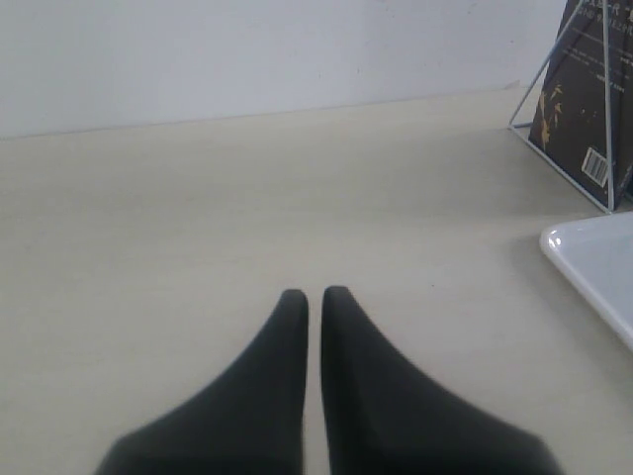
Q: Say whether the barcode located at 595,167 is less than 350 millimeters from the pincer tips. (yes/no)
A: No.
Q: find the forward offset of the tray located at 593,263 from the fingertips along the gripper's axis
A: Something like 249 millimeters.
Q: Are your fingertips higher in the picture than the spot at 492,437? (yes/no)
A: Yes.
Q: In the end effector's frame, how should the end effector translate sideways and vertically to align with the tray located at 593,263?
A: The alignment correction needed for the tray located at 593,263 in the gripper frame is 219 millimeters to the right and 100 millimeters down.
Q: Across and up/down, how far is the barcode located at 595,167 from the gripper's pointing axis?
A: It's 265 millimeters to the right and 49 millimeters down.
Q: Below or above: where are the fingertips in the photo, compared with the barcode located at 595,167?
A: In the photo, the fingertips are below the barcode located at 595,167.
